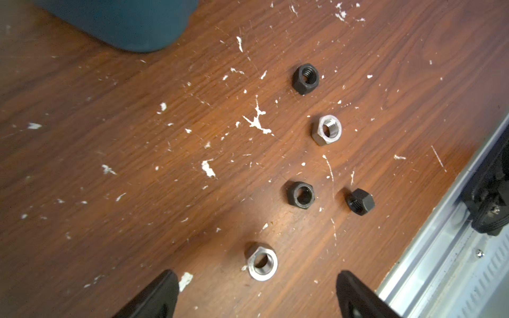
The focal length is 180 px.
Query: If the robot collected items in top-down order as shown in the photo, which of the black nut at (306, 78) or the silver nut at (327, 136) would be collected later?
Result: The silver nut.
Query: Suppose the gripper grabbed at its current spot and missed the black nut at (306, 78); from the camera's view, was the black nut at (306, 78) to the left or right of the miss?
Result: Right.
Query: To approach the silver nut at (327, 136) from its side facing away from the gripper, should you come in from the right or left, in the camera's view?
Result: Right.
